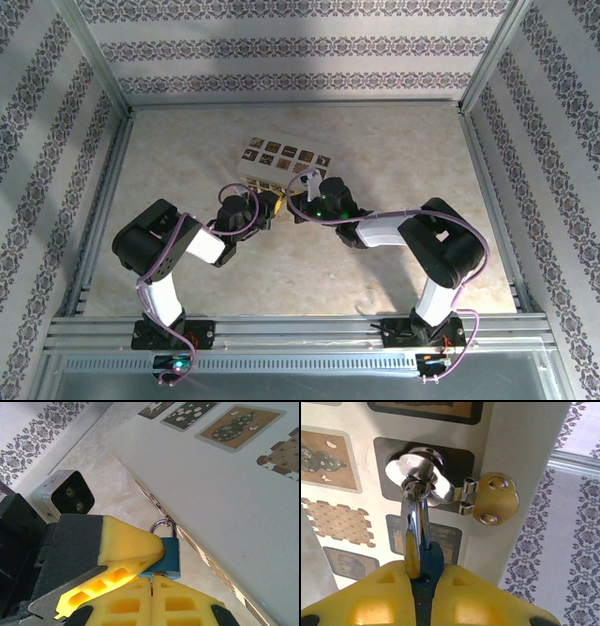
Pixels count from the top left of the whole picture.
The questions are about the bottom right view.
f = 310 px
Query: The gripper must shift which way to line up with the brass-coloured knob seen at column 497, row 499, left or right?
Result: Right, that's it.
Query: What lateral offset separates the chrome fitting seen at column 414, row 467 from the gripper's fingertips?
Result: Close to 3 mm to the left.
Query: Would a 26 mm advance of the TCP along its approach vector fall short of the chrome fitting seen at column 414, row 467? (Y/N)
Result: N.
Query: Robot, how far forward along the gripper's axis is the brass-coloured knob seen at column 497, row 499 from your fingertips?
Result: The brass-coloured knob seen at column 497, row 499: 10 mm.
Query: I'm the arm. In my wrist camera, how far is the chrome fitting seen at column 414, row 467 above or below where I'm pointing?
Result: About 32 mm up.
